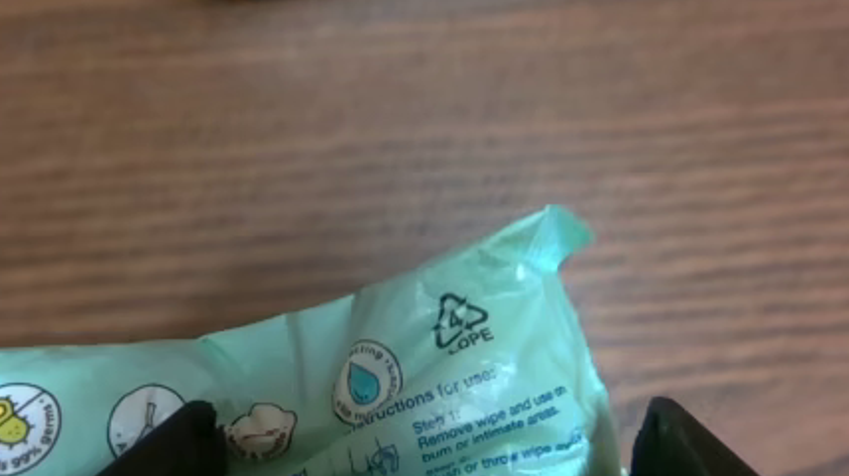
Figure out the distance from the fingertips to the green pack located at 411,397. around 0.5 inches
